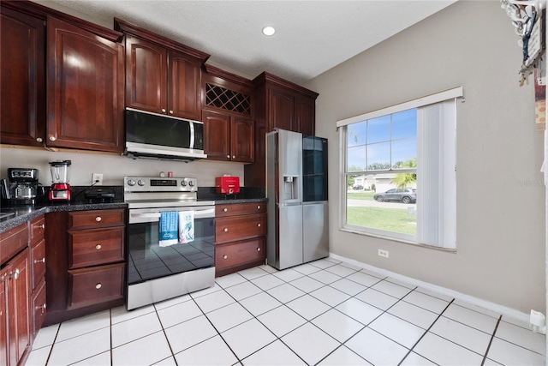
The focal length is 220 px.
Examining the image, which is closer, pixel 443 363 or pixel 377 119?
pixel 443 363

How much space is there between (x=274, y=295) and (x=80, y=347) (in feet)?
4.83

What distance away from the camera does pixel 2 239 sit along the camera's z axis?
1027 millimetres

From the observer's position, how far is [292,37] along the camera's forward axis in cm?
252

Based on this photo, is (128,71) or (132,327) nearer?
(132,327)

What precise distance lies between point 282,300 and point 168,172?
1952mm

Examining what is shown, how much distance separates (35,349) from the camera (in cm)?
144

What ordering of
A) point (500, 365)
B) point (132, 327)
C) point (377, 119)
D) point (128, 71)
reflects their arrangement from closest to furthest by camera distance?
1. point (500, 365)
2. point (132, 327)
3. point (128, 71)
4. point (377, 119)

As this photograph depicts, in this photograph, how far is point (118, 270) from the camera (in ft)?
6.24

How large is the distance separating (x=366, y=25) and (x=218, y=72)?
70.9 inches

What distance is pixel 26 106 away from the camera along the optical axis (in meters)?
1.80

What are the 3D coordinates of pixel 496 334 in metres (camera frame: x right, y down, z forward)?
(1.62, 1.10, 1.59)

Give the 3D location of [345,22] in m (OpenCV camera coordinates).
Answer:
(0.75, -1.69, 2.30)

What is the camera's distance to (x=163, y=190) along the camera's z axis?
8.45 feet

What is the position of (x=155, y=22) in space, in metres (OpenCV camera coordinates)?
(-1.25, -1.69, 2.30)

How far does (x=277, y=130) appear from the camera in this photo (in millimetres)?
2799

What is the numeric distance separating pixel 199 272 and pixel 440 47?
11.0ft

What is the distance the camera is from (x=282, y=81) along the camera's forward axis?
3104 millimetres

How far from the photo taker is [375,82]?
9.00 feet

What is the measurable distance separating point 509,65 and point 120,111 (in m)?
3.50

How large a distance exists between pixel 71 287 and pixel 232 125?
90.3 inches

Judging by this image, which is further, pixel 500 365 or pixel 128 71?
pixel 128 71

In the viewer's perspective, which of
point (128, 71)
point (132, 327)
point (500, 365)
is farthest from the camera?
point (128, 71)
